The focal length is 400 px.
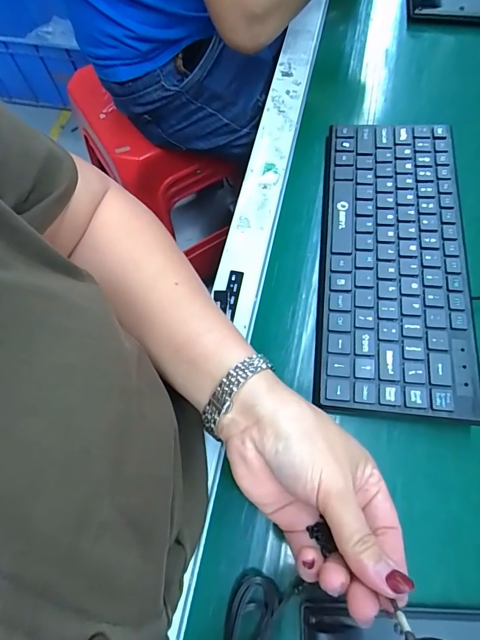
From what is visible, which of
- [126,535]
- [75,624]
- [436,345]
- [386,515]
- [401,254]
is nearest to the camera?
[75,624]

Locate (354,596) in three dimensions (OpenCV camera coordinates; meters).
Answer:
(0.059, 0.140, 0.212)

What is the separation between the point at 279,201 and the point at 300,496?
11.14 inches

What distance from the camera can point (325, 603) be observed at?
27.6 centimetres

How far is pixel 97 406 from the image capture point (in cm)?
20.2

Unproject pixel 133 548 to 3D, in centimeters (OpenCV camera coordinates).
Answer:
(-4.8, 10.3, 18.9)

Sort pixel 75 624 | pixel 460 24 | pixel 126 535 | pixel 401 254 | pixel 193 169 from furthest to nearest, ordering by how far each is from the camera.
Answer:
pixel 193 169
pixel 460 24
pixel 401 254
pixel 126 535
pixel 75 624

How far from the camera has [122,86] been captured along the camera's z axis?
0.591m

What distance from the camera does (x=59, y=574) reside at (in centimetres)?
15.7

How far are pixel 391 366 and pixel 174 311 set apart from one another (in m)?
0.176

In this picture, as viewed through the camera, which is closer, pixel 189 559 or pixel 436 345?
pixel 189 559

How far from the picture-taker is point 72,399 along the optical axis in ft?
0.618

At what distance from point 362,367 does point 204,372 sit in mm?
134

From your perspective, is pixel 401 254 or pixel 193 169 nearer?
pixel 401 254

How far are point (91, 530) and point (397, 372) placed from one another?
23.8 cm

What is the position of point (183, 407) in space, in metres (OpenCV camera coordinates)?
(-0.040, 0.061, 0.287)

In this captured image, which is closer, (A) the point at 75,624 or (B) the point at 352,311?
(A) the point at 75,624

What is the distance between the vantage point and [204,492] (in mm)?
295

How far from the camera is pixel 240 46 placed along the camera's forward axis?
1.500ft

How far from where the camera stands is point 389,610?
8.20 inches

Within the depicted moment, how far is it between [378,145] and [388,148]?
1.1 cm

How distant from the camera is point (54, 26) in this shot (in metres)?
1.559

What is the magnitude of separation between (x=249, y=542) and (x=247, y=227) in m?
0.265
